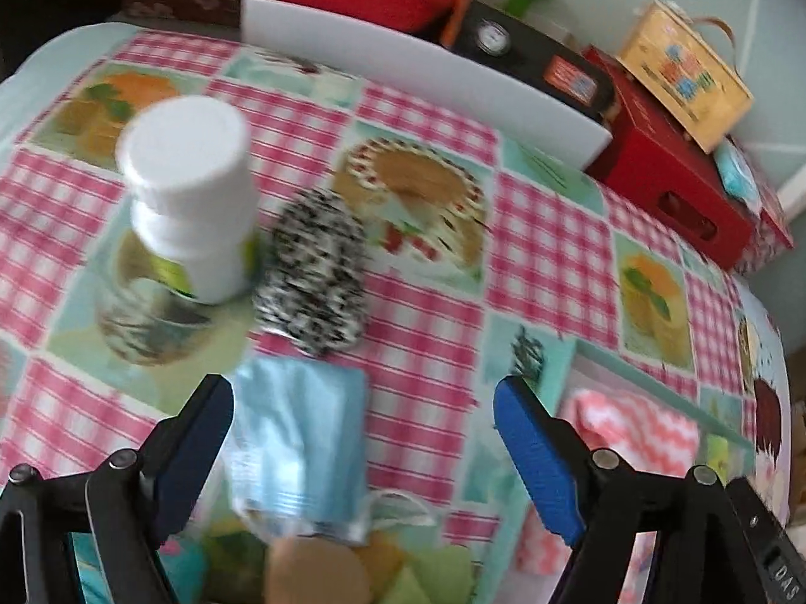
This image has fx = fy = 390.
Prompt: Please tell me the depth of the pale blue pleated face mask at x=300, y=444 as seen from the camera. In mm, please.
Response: Close to 159 mm.

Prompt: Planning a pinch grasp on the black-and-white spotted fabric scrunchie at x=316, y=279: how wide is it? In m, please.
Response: That'd be about 0.05 m.

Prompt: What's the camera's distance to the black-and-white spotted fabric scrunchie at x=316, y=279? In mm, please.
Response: The black-and-white spotted fabric scrunchie at x=316, y=279 sits about 183 mm away.

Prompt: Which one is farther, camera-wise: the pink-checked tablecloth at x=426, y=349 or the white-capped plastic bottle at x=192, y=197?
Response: The pink-checked tablecloth is farther.

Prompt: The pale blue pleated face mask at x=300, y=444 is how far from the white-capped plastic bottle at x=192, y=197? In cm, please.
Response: Approximately 11 cm.

